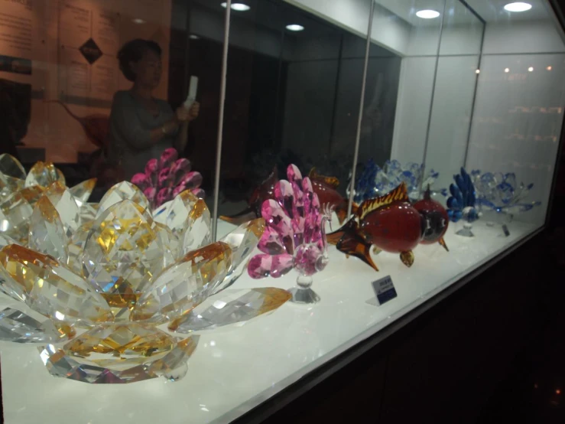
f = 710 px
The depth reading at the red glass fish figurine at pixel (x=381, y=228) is 1.31 m.
